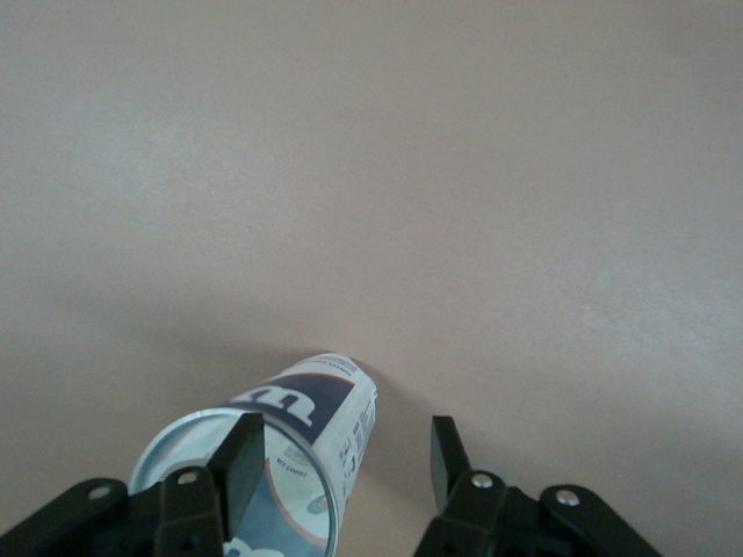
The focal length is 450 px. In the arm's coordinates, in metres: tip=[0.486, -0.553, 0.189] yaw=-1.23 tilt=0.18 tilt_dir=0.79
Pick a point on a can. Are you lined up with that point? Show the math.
Can: pixel (318, 406)
Going straight down, the gripper lands at: (382, 379)
Error right in the picture ≈ -0.018 m
Error up in the picture ≈ 0.010 m (measured in the arm's xy plane; from this camera angle, the point appears below the landing spot)
Picture right, in the arm's axes = (cos(yaw), sin(yaw)) = (cos(-1.23), sin(-1.23)) = (0.334, -0.942)
Picture up, in the arm's axes = (-sin(yaw), cos(yaw)) = (0.942, 0.334)
Move = error right * picture right + error up * picture up = -0.018 * (0.334, -0.942) + 0.010 * (0.942, 0.334) = (0.003, 0.020) m
New position = tip + move = (0.486, -0.553) + (0.003, 0.020) = (0.489, -0.533) m
Length of the move = sqrt(0.003^2 + 0.020^2) = 0.02022 m
Lined up (within 0.02 m)? 0.02022 >= 0.02, so no
